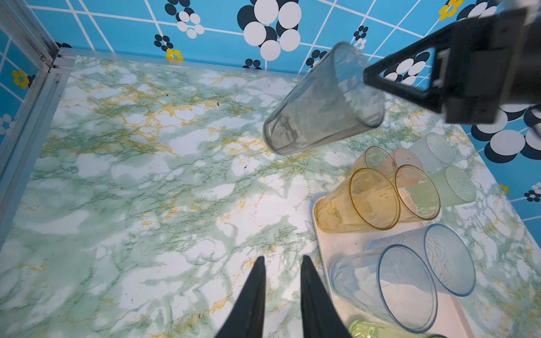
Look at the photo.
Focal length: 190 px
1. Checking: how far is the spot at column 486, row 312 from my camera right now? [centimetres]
~39.2 cm
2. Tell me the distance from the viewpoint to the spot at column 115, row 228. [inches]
~11.3 in
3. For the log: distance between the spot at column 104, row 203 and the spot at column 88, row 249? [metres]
~0.062 m
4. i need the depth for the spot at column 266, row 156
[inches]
~16.2 in
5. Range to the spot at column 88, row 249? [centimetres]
~26.7 cm
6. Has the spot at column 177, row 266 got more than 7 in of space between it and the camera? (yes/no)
yes
